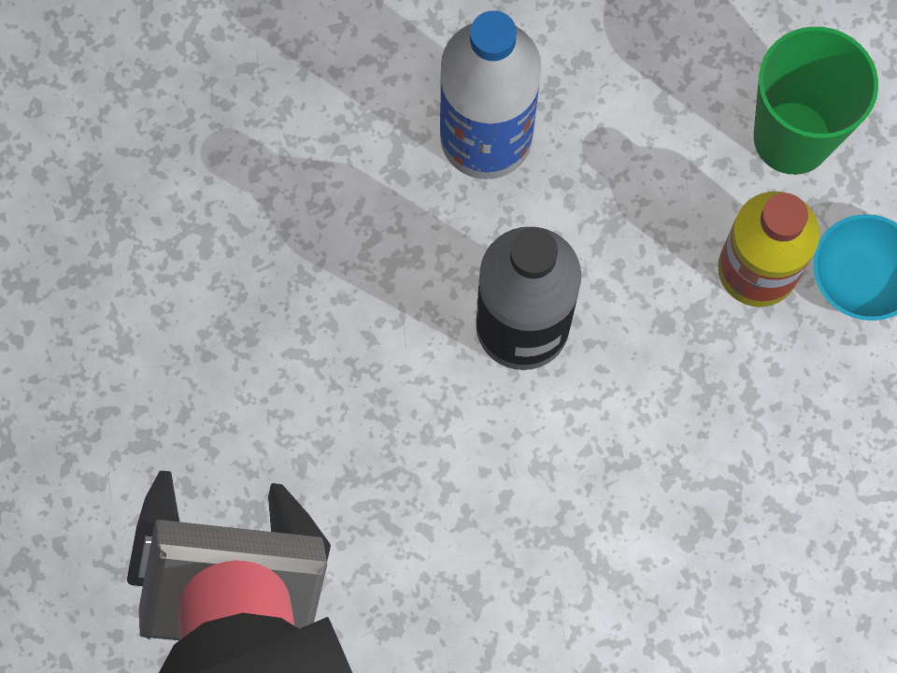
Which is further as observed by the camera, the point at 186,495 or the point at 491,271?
the point at 186,495

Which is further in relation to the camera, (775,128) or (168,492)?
(775,128)

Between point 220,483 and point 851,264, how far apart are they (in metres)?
0.479

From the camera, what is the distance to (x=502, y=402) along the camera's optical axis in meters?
1.477

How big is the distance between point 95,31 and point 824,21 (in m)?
0.544

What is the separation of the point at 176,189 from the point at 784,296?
447mm

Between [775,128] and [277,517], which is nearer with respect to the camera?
[277,517]

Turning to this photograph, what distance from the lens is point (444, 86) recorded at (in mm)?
1407

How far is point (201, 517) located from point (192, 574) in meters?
0.424

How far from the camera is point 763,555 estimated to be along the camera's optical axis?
145.0 cm

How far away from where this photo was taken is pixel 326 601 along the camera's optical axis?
143.9 centimetres

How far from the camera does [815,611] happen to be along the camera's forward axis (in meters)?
1.440

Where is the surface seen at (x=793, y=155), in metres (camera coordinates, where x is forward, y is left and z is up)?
(1.473, -0.244, 0.128)

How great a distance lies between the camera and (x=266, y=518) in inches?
57.25

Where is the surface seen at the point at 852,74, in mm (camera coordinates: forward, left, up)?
(1461, -283, 184)

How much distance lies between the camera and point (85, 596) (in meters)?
1.439

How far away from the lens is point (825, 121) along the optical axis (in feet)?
5.019
